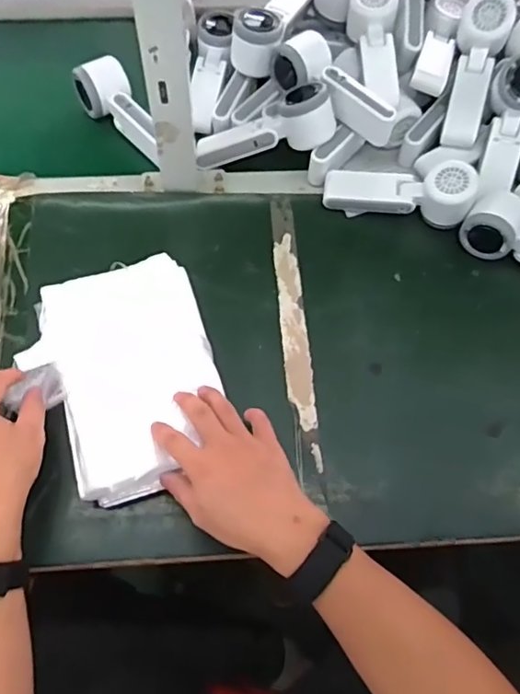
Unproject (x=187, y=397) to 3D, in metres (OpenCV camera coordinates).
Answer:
(-0.065, 0.045, 0.482)

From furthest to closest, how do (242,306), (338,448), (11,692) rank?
(242,306) > (338,448) > (11,692)

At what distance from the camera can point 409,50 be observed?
0.673 meters

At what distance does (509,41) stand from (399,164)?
185mm

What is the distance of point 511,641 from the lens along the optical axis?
3.631ft

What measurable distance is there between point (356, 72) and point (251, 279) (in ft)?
0.966

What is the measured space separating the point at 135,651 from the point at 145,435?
1.216 ft

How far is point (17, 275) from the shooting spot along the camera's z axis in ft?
1.917

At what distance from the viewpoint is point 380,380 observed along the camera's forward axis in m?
0.563

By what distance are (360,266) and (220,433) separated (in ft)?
0.903

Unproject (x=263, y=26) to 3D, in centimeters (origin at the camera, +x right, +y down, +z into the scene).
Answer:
(0.3, -36.8, 65.4)

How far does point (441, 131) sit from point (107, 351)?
1.520 feet

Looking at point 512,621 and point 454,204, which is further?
point 512,621

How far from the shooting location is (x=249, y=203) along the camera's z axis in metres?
0.649

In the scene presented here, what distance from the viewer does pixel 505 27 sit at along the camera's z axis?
643 mm

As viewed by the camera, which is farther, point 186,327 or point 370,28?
point 370,28

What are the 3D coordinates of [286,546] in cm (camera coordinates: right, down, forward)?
(2.0, 14.8, 39.8)

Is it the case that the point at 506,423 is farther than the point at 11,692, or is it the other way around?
the point at 506,423

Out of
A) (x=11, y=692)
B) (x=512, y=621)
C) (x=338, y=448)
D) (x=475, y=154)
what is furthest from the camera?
(x=512, y=621)

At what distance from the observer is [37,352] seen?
1.639 ft

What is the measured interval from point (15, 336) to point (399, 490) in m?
0.413

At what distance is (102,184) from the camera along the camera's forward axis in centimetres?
65.7

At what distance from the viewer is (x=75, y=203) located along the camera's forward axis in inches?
24.54
